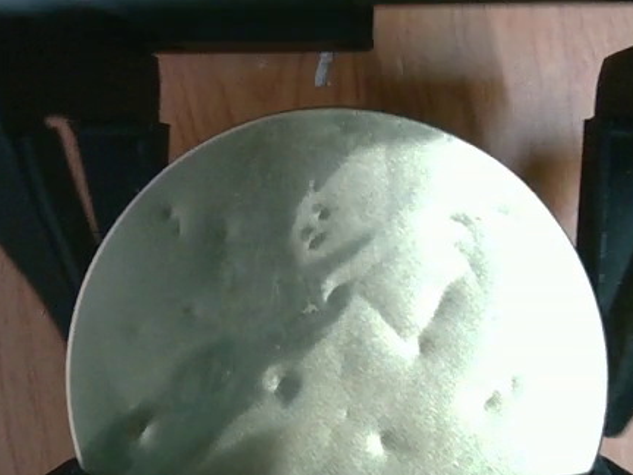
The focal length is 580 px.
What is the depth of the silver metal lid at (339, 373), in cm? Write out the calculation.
True size: about 8.3 cm
Endpoints: (68, 373), (605, 373)
Size in pixels = 605 - 68 = 537 px
Distance from the camera = focal length * true size / size in pixels = 580 * 8.3 / 537 = 9.0 cm
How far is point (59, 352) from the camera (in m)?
0.156
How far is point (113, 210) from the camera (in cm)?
12.2
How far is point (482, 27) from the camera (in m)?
0.155
